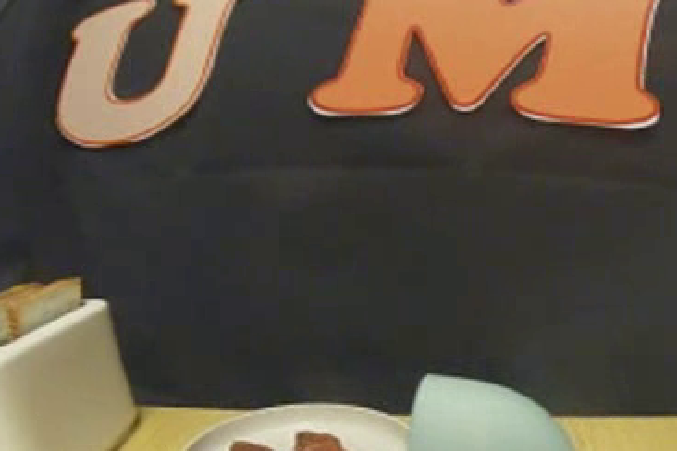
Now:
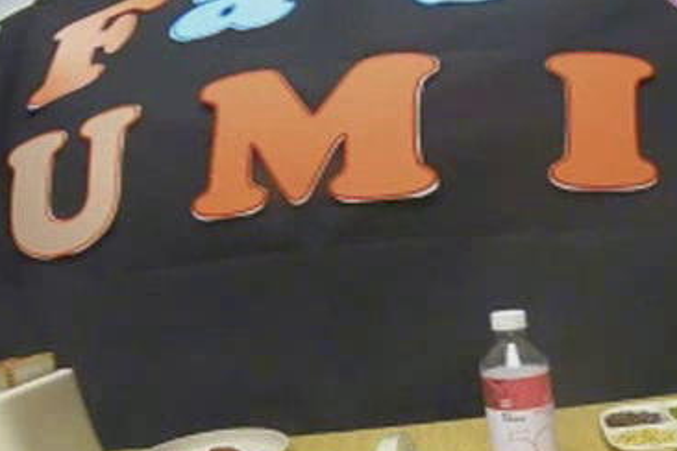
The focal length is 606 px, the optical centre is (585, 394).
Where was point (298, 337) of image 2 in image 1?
[436, 288]
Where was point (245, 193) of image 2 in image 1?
[390, 87]
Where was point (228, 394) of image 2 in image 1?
[311, 352]
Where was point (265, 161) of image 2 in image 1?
[428, 51]
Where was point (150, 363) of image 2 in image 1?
[210, 292]
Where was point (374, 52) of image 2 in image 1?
out of view
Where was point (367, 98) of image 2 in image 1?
out of view
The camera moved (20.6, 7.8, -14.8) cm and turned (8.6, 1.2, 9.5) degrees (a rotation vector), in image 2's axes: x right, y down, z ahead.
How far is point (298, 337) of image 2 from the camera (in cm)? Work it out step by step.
Same point in image 1: (436, 288)
Lens distortion: too large to triangulate
Depth by eye ≈ 72.4 cm
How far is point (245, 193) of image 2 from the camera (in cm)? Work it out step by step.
Same point in image 1: (390, 87)
Lens distortion: too large to triangulate
Depth by eye ≈ 65.5 cm
